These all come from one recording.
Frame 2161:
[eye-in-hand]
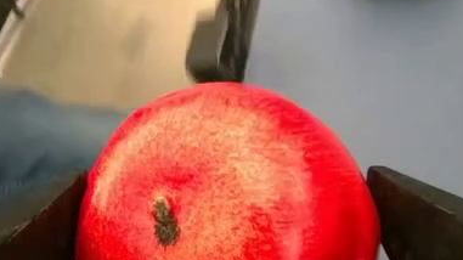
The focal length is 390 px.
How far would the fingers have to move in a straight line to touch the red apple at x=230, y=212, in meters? 0.032
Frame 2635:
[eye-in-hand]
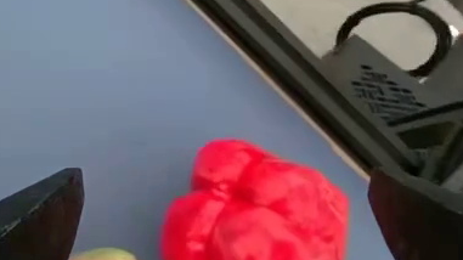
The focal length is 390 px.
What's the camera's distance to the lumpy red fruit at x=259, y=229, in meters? 0.130
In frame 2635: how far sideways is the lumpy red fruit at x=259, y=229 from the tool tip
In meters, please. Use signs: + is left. -0.013
